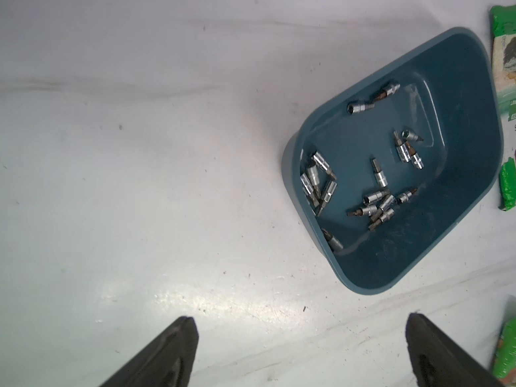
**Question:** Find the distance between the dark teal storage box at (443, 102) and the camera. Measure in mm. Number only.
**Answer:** 274

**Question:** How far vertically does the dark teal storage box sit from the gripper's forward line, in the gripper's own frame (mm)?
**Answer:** up 60

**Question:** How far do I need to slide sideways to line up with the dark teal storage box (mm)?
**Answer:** right 192

